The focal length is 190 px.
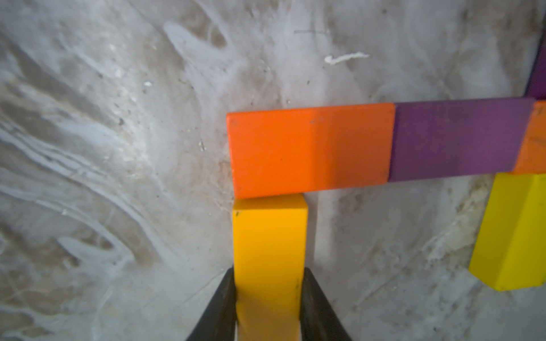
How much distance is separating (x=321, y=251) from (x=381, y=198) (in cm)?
3.9

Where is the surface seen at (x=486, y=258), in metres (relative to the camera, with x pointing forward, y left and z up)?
(0.103, -0.117, -0.045)

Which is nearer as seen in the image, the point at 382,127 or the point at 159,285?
the point at 382,127

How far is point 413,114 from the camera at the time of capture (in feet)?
0.230

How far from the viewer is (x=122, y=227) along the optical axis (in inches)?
3.30

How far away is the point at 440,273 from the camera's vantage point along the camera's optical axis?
0.112 meters

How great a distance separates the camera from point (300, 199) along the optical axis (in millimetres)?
79

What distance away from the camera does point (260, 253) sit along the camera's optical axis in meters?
0.077

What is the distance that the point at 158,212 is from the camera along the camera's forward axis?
0.084 metres

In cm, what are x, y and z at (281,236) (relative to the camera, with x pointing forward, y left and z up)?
(7.6, -0.5, -2.5)

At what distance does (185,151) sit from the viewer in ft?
0.257

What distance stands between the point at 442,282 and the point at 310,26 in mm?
150

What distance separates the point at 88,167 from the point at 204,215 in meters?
0.049

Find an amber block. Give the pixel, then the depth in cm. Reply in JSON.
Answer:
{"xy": [269, 241], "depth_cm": 7.6}

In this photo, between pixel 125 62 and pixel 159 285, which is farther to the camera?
pixel 159 285

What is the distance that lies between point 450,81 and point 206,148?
0.109 metres

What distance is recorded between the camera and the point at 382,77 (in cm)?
7.9
